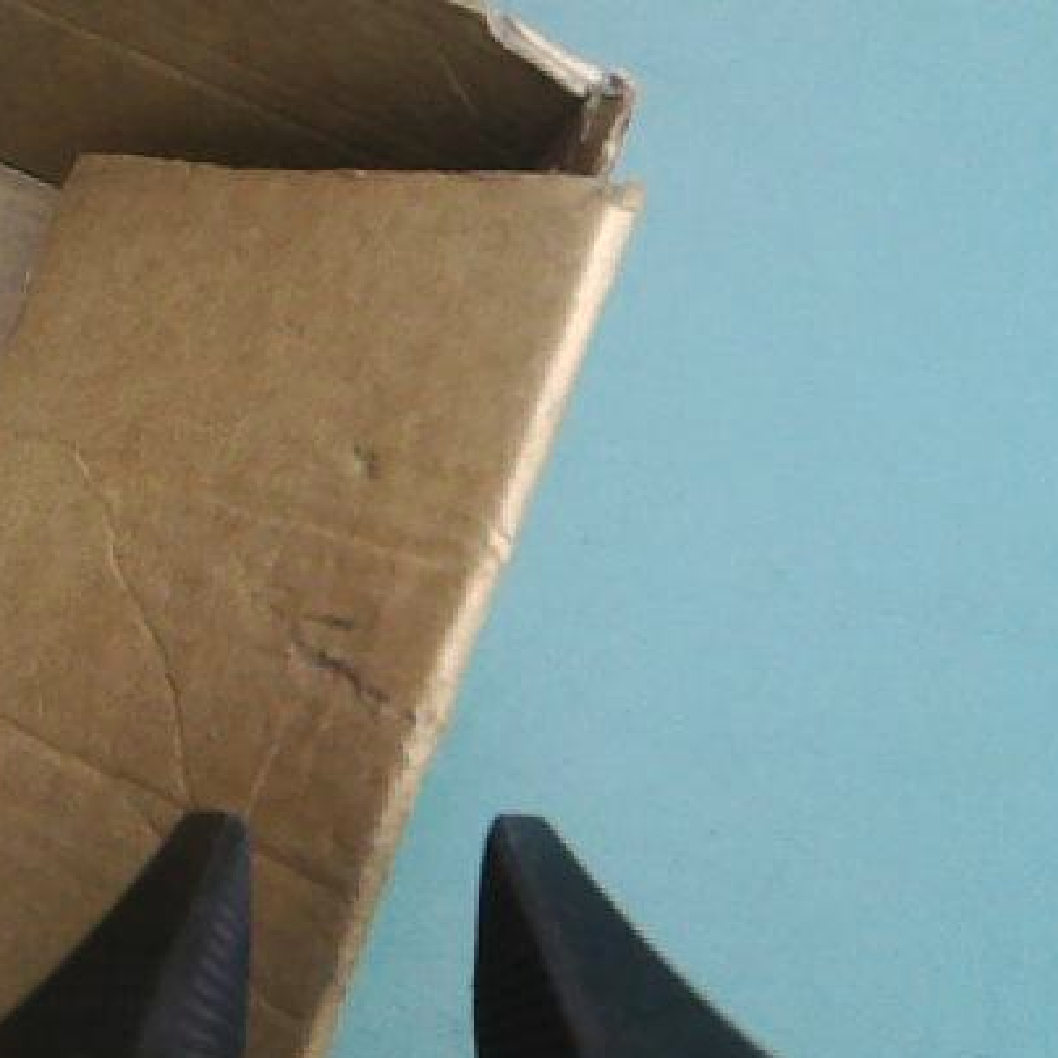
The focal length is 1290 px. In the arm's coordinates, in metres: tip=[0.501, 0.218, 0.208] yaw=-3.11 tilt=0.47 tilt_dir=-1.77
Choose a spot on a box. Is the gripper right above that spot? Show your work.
Box: pixel (171, 653)
Where the gripper would land: (363, 905)
Offset right in the image ≈ -0.019 m
Offset up in the image ≈ 0.024 m
Image right, in the arm's axes = (cos(yaw), sin(yaw)) = (cos(-3.11), sin(-3.11)) = (-1.000, -0.032)
Image up, in the arm's axes = (-sin(yaw), cos(yaw)) = (0.032, -1.000)
Move = offset right × image right + offset up × image up = -0.019 × (-1.000, -0.032) + 0.024 × (0.032, -1.000) = (0.020, -0.023) m
Target = tip + move = (0.501, 0.218) + (0.020, -0.023) = (0.521, 0.195) m
Distance to move = √(0.020² + (-0.023)²) = 0.030 m
Lined up (within 0.02 m)? 0.030 ≥ 0.02, so no
